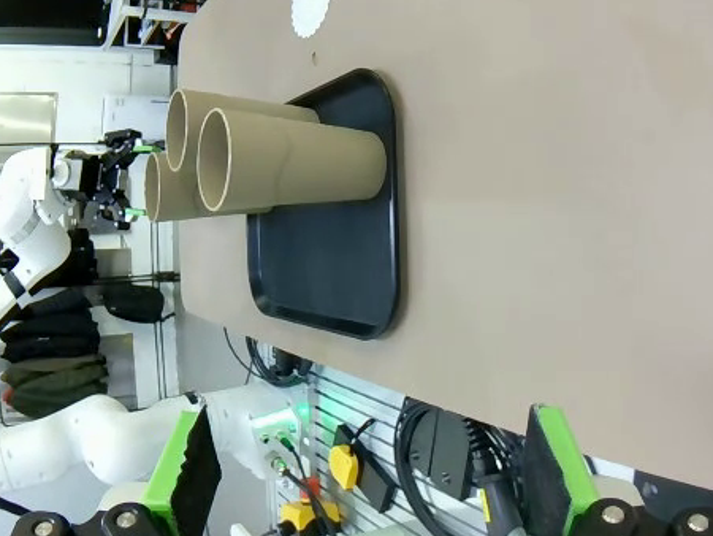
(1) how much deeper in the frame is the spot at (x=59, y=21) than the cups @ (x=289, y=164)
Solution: 10.4 feet
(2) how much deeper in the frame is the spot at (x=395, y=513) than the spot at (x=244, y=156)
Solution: 1.2 feet
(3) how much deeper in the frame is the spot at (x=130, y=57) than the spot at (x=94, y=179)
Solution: 10.2 feet
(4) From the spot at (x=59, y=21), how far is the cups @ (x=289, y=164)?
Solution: 13.9 feet
